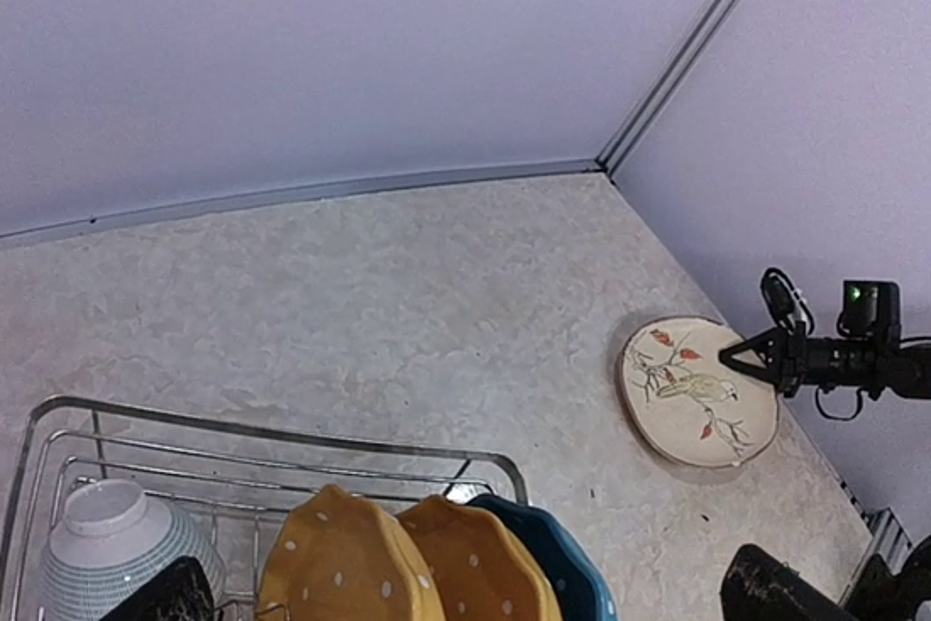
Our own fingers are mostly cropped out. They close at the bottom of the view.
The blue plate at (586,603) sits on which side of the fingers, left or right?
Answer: Right.
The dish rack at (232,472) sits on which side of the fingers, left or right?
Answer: Left.
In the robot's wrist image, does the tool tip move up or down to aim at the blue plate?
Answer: Down.
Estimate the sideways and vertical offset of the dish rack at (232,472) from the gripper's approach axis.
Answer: Left 6.6 inches, down 8.3 inches.
